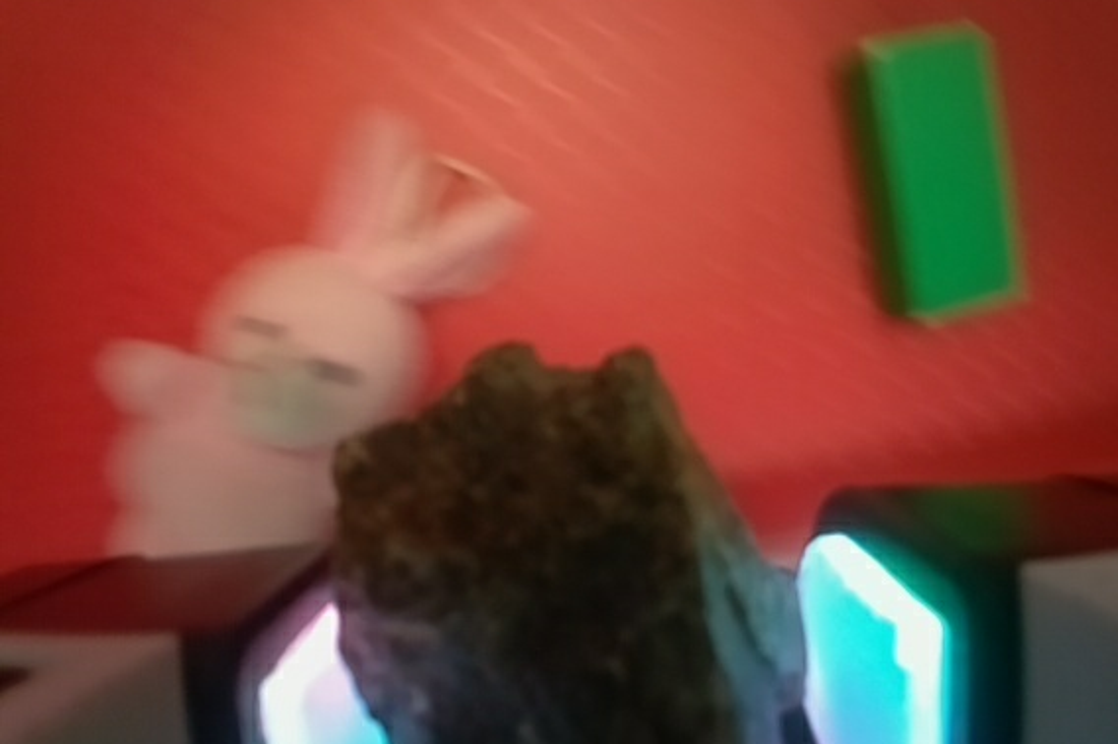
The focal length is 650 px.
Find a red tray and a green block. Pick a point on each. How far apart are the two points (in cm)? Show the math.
Red tray: at (619, 42), depth: about 14.2 cm
Green block: at (926, 103), depth: about 14.0 cm
Offset across the image: about 6.9 cm
Depth offset = 14.2 - 14.0 = 0.2 cm
Distance = sqrt(offset across the image^2 + depth offset^2) = sqrt(6.9^2 + 0.2^2) = 6.9 cm
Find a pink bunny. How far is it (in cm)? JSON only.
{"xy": [311, 339], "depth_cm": 11.5}
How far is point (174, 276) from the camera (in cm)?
13.6
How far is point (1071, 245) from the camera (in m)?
0.168
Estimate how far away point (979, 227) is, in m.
0.147
